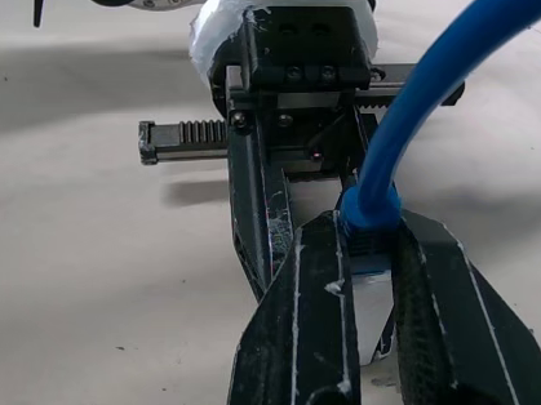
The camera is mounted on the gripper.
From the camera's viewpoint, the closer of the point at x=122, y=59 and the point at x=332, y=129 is the point at x=332, y=129.
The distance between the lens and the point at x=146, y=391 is 13.1 cm.
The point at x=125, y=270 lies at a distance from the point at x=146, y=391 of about 3.9 cm.
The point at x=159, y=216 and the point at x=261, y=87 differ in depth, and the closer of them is the point at x=261, y=87.
